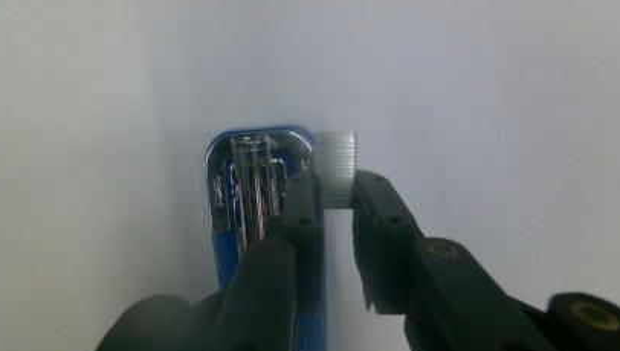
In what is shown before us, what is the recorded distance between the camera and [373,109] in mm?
178

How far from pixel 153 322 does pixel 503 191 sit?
0.181 metres

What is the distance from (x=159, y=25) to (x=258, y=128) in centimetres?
7.6

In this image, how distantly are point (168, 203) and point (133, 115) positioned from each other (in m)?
0.051

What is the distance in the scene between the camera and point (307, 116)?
17.7cm

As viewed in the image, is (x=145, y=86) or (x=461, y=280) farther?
(x=145, y=86)

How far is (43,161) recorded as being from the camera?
6.80 inches

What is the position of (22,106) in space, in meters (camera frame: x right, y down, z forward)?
(-0.152, -0.037, 0.172)

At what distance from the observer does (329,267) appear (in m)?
0.178

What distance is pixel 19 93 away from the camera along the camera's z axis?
172 mm

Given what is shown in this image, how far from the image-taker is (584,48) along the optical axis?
18.0 cm

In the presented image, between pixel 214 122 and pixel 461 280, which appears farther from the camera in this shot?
pixel 214 122

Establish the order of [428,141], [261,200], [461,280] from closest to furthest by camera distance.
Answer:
[461,280]
[261,200]
[428,141]

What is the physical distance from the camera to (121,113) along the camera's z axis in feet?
0.570

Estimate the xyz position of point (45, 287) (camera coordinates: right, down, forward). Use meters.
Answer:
(-0.142, 0.060, 0.173)

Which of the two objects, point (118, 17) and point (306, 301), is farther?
point (118, 17)

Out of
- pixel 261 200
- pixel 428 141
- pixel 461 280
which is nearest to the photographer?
pixel 461 280

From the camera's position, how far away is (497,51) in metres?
0.179

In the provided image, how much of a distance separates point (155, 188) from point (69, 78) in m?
0.074

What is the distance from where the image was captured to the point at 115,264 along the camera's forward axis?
0.174m

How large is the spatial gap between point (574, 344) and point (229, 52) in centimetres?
17.5

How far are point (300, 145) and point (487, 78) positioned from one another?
108 millimetres

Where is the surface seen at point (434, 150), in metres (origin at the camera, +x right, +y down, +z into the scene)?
(0.067, -0.013, 0.179)
